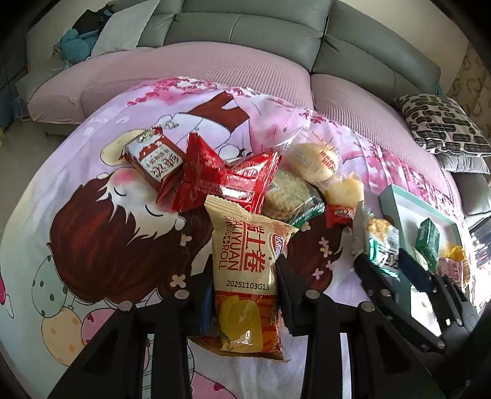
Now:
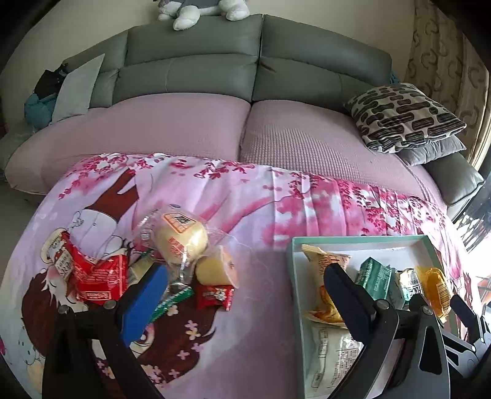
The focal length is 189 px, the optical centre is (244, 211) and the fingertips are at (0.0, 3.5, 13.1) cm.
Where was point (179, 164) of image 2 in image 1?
[279, 102]
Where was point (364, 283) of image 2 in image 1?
[428, 234]
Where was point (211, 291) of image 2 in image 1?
[344, 209]
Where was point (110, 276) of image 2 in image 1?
[260, 172]
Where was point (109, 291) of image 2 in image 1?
[254, 191]
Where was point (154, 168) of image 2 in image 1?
[253, 98]
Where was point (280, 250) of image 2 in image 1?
[375, 194]
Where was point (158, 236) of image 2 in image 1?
[302, 149]
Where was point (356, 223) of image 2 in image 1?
[414, 193]
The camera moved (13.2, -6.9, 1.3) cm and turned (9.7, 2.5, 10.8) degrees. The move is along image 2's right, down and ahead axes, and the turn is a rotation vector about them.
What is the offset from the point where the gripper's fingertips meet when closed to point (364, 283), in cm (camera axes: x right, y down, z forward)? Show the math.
Same point in image 1: (428, 234)
Lens distortion: too large to triangulate
Estimated depth ≈ 17.1 cm
Right of the camera ≈ 13.6 cm
Down from the camera ≈ 8.2 cm
Offset = (right, down, depth) − fingertips = (13.6, 8.2, 17.1) − (0.0, 3.5, 13.1) = (13.6, 4.7, 4.0) cm
Is that point where the fingertips would close? no
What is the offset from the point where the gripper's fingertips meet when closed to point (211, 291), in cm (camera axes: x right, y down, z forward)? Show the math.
Same point in image 1: (344, 209)
Lens distortion: too large to triangulate
Estimated depth ≈ 17.4 cm
Right of the camera ≈ -3.3 cm
Down from the camera ≈ 8.0 cm
Offset = (right, down, depth) − fingertips = (-3.3, 8.0, 17.4) − (0.0, 3.5, 13.1) = (-3.3, 4.5, 4.3) cm
Is that point where the fingertips would close? no
